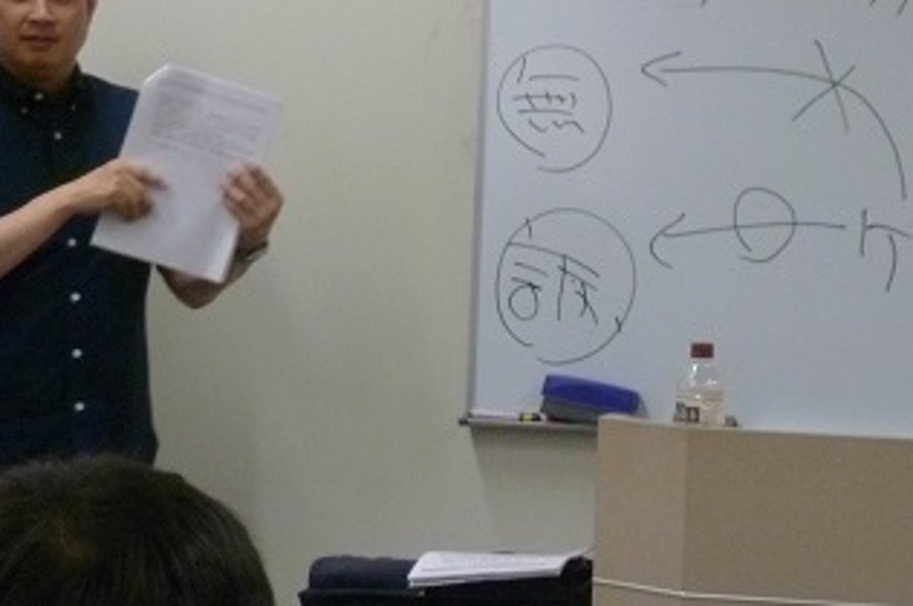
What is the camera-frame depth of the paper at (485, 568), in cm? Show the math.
Edge pixels: (407, 572), (589, 559)
True size across the view ≈ 25.3 cm
Size in pixels = sqrt((589 - 407)^2 + (572 - 559)^2) = 182 px
Focal length ≈ 4050 px
Depth = focal length * true size / size in pixels = 4050 * 25.3 / 182 = 563.0 cm
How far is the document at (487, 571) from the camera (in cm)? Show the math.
Edge pixels: (409, 569), (584, 569)
True size across the view ≈ 24.3 cm
Size in pixels = 584 - 409 = 175 px
Depth = focal length * true size / size in pixels = 4050 * 24.3 / 175 = 562.4 cm
